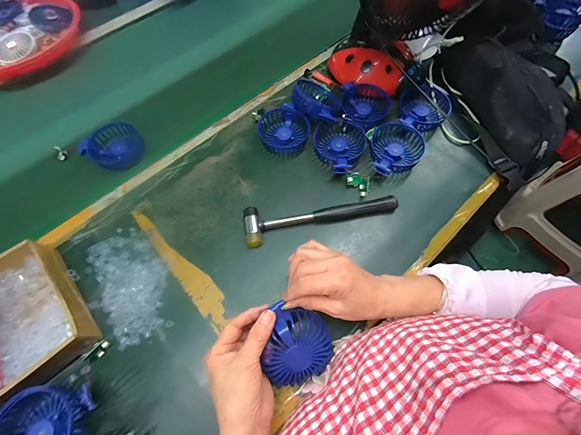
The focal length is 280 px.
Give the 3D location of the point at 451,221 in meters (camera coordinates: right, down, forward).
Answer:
(0.256, 0.006, 0.441)

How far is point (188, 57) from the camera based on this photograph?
91.1 centimetres

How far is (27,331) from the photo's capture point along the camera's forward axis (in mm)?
373

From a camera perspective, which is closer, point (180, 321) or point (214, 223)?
point (180, 321)

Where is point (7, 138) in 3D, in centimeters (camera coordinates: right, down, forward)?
(-64.4, -18.0, 64.2)

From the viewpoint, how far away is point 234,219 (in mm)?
454

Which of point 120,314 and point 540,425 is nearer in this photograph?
point 540,425

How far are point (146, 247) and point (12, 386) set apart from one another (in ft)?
0.690

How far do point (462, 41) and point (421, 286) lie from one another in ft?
1.747

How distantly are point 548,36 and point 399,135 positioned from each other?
399 millimetres

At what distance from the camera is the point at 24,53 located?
2.022ft

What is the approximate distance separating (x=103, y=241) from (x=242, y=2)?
0.851 m

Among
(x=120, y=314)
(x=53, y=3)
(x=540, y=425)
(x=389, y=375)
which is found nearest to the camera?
(x=540, y=425)

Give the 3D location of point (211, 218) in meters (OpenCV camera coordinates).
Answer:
(-0.128, 0.001, 0.457)

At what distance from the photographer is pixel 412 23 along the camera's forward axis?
0.434 m

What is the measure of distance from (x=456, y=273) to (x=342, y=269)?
0.504 ft

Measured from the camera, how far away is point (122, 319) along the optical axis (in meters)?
0.388

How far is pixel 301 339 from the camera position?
31.6 centimetres

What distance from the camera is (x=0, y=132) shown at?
2.075ft

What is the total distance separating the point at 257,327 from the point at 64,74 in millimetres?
806

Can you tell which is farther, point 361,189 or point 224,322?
point 361,189

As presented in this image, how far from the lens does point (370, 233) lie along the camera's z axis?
0.436 meters

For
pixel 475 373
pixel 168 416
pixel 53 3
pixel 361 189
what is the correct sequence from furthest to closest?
pixel 53 3, pixel 361 189, pixel 168 416, pixel 475 373
